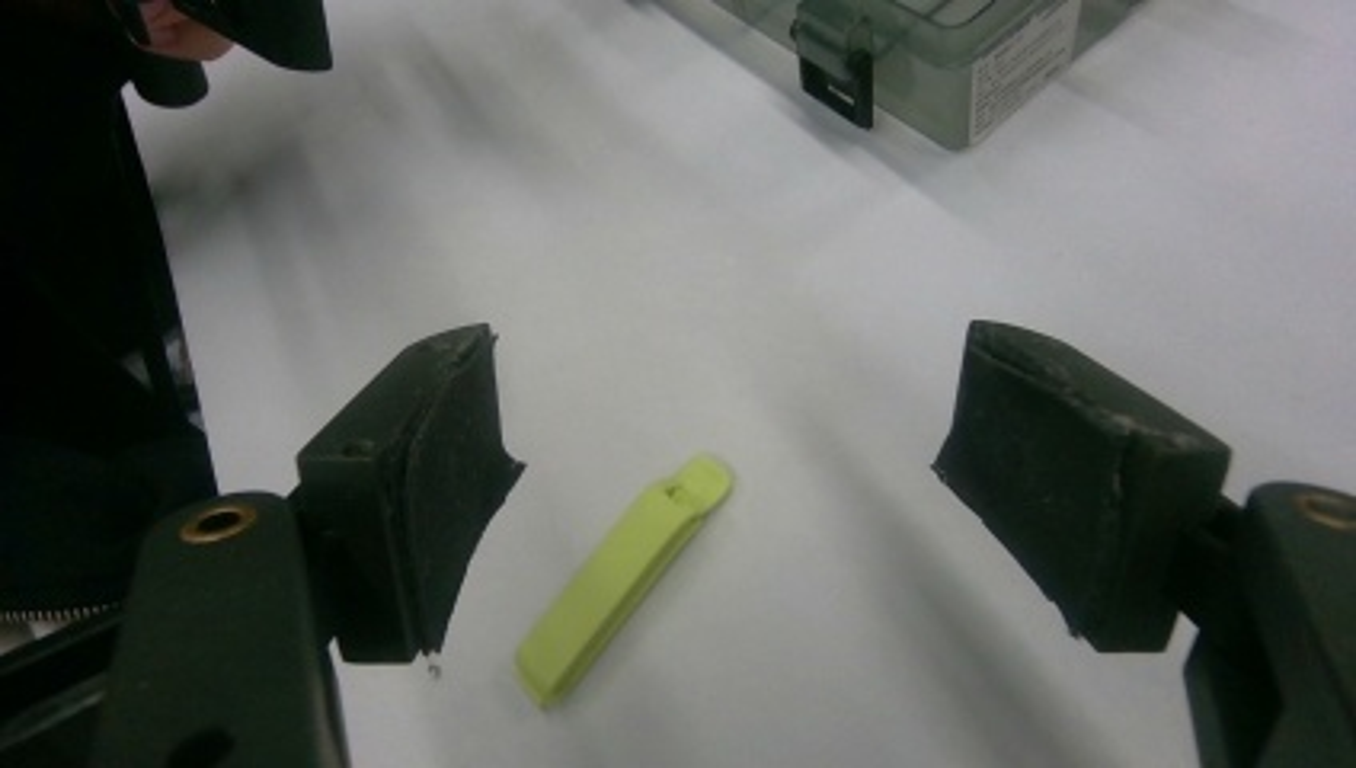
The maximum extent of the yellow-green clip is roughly seven centimetres.
